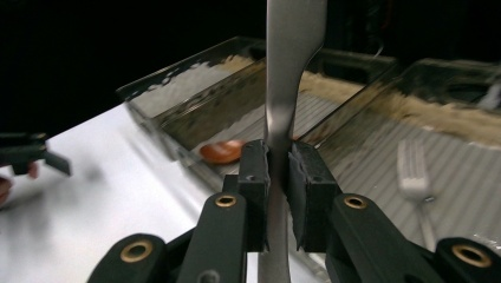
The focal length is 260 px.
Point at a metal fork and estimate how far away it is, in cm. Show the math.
Pixel: (415, 186)
Edge pixels: (405, 197), (430, 193)
Apparent size = √((430 − 405)² + (197 − 193)²) = 25 px
Real size ≈ 2.3 cm
Distance from the camera = focal length × real size / apparent size = 260 × 2.3 / 25 = 23.9 cm
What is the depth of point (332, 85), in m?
0.40
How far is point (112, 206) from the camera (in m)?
0.33
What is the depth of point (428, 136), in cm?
30.4
